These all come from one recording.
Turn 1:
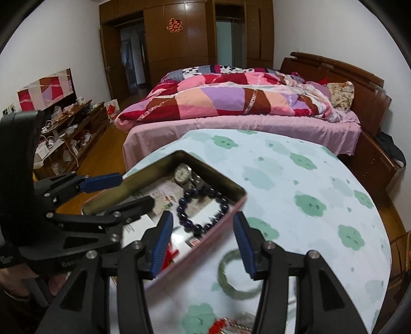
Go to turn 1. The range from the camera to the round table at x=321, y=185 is 9.8 inches.
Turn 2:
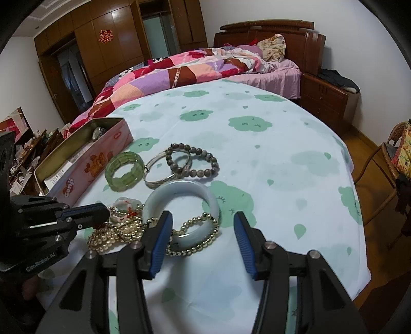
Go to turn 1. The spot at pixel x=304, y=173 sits 10.9 inches from the camera.
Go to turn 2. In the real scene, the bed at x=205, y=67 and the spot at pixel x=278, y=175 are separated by 44.2 inches, point to point.
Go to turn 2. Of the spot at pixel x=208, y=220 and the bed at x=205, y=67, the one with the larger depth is the bed at x=205, y=67.
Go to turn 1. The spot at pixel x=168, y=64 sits 99.8 inches from the camera.
